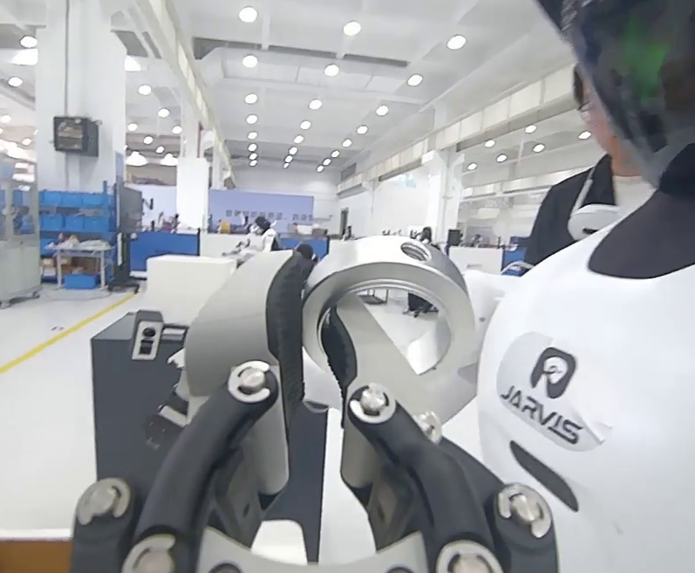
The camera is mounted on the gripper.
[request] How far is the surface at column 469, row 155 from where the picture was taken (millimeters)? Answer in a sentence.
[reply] The estimated depth of the surface at column 469, row 155 from the camera is 8503 millimeters.
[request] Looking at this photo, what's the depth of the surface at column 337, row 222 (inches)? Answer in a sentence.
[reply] Relative to the camera, the surface at column 337, row 222 sits at a depth of 304.0 inches.
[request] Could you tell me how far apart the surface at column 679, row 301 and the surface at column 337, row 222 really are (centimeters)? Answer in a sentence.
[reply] Taking depth into account, the surface at column 679, row 301 and the surface at column 337, row 222 are 757.5 centimeters apart.
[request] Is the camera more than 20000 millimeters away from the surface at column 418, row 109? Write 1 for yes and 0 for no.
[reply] 0
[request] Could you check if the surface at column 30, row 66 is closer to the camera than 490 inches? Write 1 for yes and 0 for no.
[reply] 1
